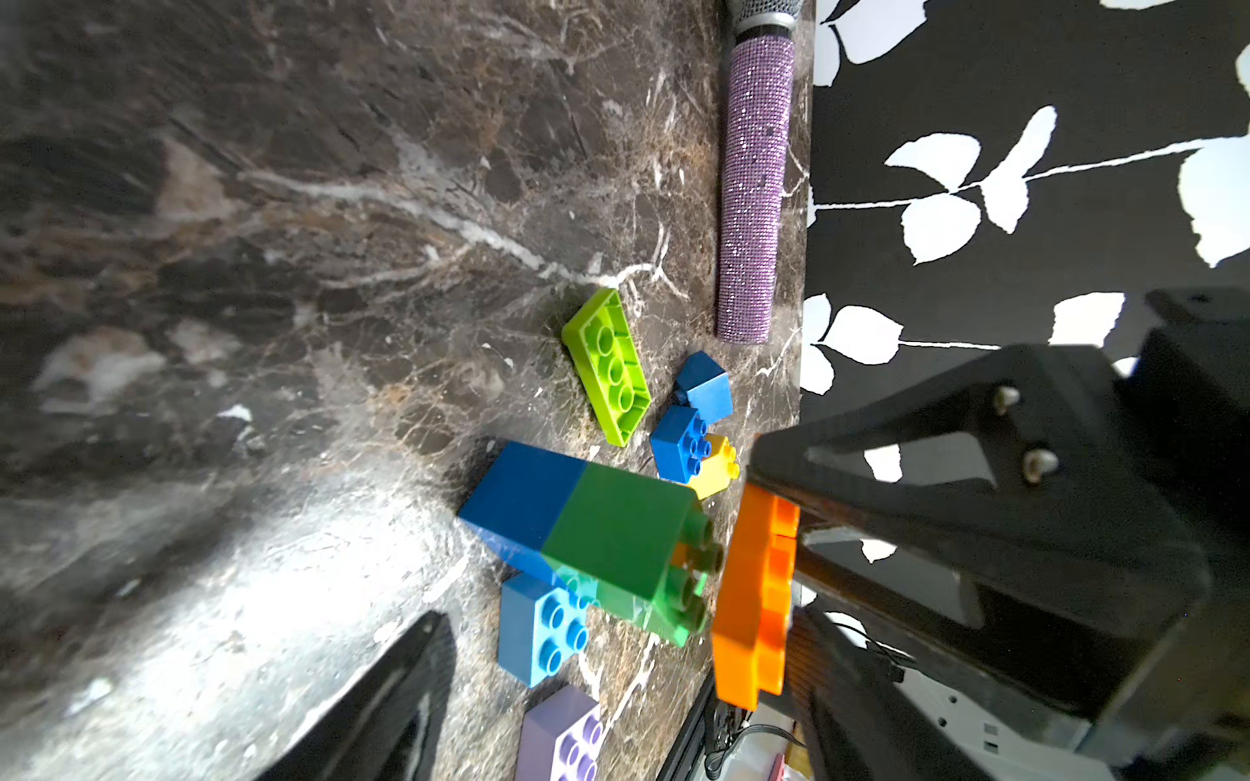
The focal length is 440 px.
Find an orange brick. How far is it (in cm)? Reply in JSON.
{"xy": [752, 603], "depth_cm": 10.0}
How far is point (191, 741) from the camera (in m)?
0.097
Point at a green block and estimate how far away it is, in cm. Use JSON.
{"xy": [596, 337], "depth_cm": 18.9}
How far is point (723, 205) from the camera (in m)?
0.311
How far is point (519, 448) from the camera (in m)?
0.162
